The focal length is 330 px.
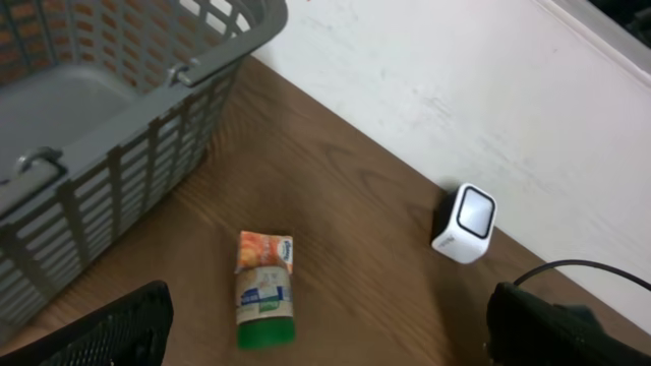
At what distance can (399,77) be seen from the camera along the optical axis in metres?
0.588

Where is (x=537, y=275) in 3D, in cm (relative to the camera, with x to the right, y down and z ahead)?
(44.6, 19.6, 69.8)

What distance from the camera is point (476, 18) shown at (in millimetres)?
482

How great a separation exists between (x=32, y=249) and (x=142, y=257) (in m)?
0.200

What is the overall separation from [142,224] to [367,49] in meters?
0.448

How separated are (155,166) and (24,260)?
0.383ft

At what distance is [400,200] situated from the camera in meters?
0.640

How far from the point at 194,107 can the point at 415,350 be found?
45.2 centimetres

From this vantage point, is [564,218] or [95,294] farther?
[564,218]

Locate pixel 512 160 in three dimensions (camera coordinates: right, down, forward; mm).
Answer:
(340, -43, 608)

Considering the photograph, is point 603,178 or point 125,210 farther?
point 603,178

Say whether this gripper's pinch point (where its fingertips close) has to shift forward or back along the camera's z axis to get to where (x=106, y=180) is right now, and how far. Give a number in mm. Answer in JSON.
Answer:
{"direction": "forward", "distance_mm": 139}

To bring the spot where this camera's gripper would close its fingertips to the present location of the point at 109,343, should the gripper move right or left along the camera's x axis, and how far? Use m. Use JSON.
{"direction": "left", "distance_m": 0.048}

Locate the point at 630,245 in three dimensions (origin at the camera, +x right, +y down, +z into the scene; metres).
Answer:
(0.581, 0.120, 0.629)

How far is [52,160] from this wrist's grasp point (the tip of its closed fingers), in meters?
0.153

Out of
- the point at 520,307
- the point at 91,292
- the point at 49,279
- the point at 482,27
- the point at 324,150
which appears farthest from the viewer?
the point at 324,150

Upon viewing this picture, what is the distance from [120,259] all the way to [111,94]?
0.240 metres

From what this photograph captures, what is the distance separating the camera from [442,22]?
503 mm

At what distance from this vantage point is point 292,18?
0.592m

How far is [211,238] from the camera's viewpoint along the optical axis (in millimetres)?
451

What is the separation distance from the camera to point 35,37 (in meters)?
0.399

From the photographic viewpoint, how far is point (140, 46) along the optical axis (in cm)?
41.6

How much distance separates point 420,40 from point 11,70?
559 mm

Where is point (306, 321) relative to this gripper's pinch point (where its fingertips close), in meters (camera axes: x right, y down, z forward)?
(-0.028, 0.154, 0.353)

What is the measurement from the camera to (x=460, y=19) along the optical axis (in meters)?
0.491

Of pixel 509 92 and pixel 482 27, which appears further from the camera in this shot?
pixel 509 92

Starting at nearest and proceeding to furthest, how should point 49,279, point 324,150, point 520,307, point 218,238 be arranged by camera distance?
point 520,307
point 49,279
point 218,238
point 324,150
